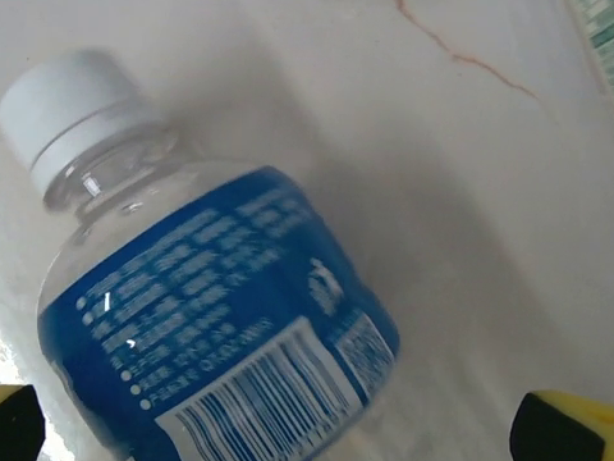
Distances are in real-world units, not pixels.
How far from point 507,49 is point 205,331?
4.43 inches

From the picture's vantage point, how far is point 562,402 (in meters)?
0.086

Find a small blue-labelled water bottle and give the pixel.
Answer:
[209, 360]

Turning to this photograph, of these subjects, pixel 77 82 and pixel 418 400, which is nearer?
pixel 77 82

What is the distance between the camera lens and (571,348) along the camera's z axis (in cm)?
14.2

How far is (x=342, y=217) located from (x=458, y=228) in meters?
0.032

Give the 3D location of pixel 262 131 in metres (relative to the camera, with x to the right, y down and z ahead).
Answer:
(-0.012, -0.028, 0.139)

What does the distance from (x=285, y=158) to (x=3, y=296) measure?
0.304 feet

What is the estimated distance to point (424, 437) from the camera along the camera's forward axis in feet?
0.470

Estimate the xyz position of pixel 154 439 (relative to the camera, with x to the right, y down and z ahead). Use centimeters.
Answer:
(-2.5, 3.4, 7.9)

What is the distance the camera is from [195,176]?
0.292 feet

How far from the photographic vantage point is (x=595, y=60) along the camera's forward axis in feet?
0.403

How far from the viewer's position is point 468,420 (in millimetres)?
143

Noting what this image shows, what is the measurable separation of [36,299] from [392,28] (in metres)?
0.127

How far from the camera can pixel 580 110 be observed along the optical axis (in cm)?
13.9

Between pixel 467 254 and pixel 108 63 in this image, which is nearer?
pixel 108 63

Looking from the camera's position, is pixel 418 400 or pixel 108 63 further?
pixel 418 400

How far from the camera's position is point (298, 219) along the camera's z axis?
88 millimetres
